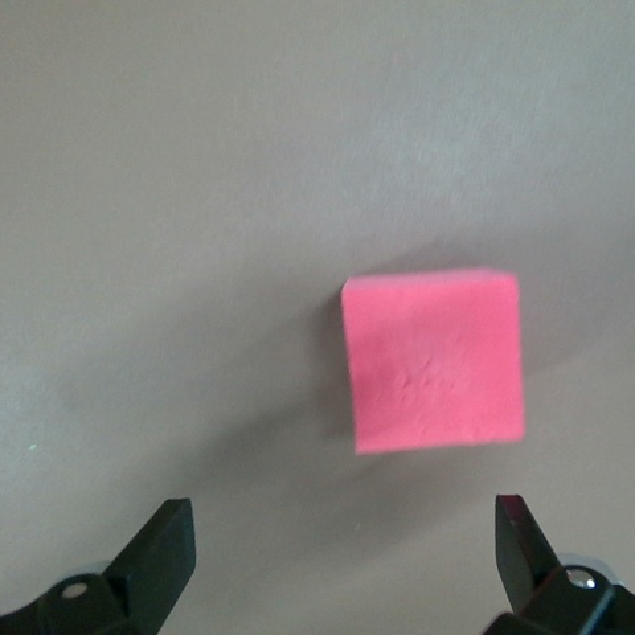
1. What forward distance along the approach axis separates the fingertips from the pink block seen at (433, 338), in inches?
1 inch
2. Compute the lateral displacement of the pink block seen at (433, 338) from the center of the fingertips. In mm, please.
31 millimeters right
